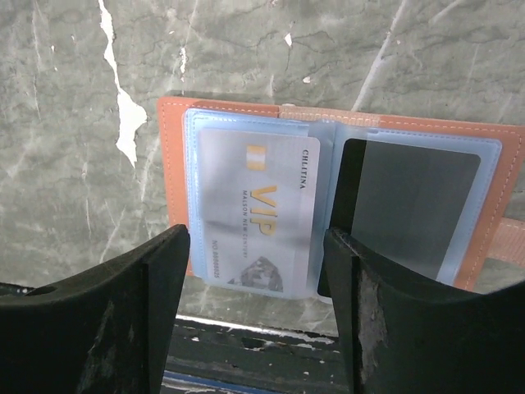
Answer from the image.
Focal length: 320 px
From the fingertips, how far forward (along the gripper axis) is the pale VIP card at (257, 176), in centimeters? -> 1.6 centimeters
